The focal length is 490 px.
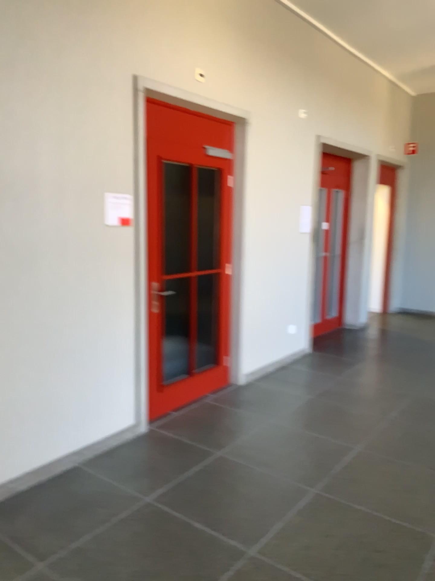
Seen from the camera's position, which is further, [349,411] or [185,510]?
[349,411]

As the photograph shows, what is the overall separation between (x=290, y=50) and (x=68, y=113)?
9.38 feet

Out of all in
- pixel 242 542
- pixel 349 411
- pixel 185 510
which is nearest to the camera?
pixel 242 542

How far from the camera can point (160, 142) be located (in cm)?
358

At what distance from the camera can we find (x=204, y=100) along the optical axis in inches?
148

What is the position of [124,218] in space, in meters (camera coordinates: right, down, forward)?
(-0.62, -0.44, 3.27)

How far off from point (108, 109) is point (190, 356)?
86.5 inches

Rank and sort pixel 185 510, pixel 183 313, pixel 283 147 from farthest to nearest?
pixel 283 147, pixel 183 313, pixel 185 510

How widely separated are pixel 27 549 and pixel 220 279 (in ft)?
8.94

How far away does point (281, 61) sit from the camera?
4688 millimetres

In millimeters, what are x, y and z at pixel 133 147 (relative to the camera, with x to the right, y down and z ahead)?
(-561, -923, 3305)

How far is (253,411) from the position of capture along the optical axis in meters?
3.99

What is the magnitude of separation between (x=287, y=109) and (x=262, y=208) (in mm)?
1095

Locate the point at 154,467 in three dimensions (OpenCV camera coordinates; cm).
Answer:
(-39, 114, 305)

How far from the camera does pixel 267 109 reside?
452 cm

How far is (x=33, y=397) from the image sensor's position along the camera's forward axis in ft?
9.30

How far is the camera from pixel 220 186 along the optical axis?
436 centimetres

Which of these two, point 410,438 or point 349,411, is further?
point 349,411

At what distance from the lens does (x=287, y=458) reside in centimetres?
321

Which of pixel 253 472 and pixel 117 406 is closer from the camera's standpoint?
pixel 253 472

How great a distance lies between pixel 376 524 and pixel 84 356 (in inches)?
76.1

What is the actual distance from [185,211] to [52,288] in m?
1.63

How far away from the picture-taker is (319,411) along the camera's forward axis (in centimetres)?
400
